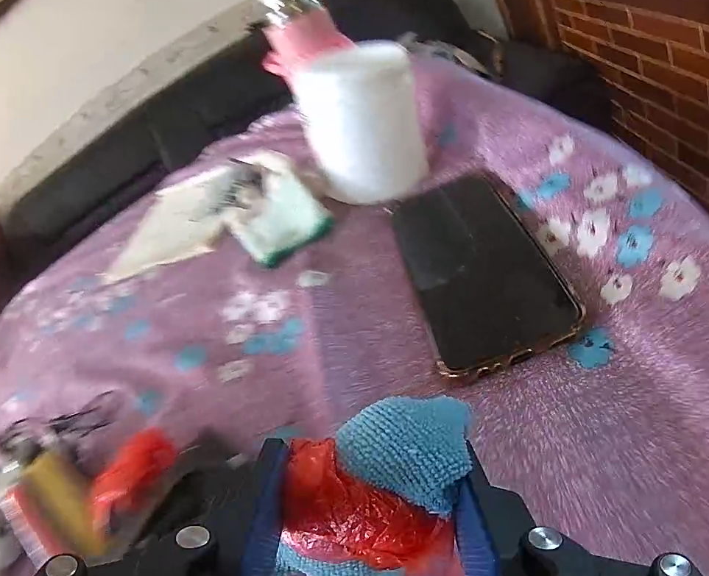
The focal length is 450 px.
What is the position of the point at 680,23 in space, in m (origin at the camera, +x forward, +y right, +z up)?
(0.534, 0.557, 0.485)

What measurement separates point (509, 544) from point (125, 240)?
0.616 metres

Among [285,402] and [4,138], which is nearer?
[285,402]

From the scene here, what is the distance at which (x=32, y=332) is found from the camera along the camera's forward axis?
1.728ft

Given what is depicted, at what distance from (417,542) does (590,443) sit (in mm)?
100

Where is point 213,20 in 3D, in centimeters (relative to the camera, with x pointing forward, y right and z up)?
(137.0, -50.5, 97.7)

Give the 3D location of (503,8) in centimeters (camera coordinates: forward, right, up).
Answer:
(126.7, 49.1, 96.5)

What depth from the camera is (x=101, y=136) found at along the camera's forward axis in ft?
4.636

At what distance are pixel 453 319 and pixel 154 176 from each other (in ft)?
4.792

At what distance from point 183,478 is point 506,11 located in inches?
63.01

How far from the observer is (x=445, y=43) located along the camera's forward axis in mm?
1130

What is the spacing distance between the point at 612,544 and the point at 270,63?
506 millimetres

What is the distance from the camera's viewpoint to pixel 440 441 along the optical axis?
0.327ft

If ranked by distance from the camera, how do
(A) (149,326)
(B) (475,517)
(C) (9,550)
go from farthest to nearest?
(A) (149,326)
(C) (9,550)
(B) (475,517)

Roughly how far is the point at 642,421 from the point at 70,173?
5.874ft

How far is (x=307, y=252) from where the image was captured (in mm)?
316

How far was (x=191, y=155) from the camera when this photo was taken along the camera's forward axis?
1.361 metres

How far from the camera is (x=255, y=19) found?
139.7 centimetres

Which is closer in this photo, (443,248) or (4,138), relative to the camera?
(443,248)

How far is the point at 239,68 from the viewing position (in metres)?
1.322

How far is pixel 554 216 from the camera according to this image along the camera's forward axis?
0.241 meters

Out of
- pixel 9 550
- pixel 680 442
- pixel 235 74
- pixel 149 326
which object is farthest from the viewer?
pixel 235 74

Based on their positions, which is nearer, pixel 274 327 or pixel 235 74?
pixel 274 327
